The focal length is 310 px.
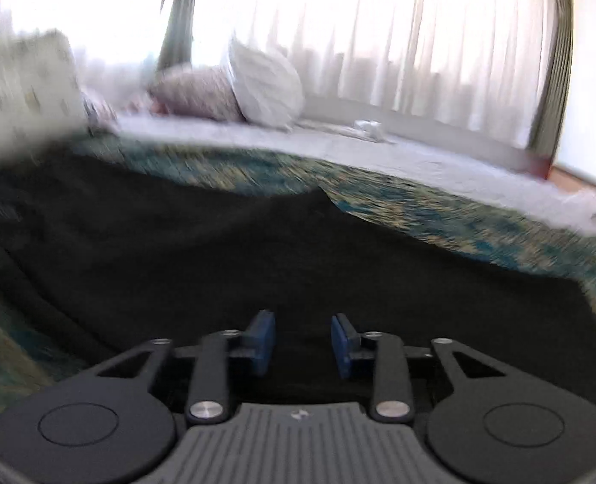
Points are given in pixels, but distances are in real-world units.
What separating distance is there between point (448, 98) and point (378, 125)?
62.9 cm

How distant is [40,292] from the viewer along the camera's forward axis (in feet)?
0.516

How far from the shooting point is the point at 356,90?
1.568 meters

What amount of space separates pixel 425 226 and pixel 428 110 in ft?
4.743

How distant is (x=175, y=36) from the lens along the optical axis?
1447 millimetres

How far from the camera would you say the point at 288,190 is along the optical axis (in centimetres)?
43.3

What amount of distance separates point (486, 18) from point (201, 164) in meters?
1.800

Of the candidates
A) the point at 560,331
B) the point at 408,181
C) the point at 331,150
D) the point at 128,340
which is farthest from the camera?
the point at 331,150

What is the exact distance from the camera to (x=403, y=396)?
0.060 meters

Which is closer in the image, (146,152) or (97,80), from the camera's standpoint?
(146,152)

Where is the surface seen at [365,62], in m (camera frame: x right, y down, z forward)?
(0.361, -0.965, 1.498)

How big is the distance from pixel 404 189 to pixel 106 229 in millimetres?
481

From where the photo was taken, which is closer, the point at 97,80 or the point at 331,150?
the point at 331,150

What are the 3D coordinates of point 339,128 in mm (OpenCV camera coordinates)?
(176, -484, 1291)

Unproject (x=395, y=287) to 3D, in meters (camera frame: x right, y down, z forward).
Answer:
(0.073, 0.034, 0.229)

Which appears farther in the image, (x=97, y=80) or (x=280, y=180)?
(x=97, y=80)

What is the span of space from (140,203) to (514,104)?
75.42 inches

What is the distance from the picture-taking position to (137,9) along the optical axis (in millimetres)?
1303

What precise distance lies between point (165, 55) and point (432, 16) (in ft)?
4.916

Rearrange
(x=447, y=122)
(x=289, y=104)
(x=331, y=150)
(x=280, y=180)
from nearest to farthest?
(x=280, y=180) < (x=331, y=150) < (x=289, y=104) < (x=447, y=122)

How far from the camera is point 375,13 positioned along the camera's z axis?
1360mm

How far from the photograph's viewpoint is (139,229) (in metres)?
0.243

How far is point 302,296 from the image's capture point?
207 millimetres
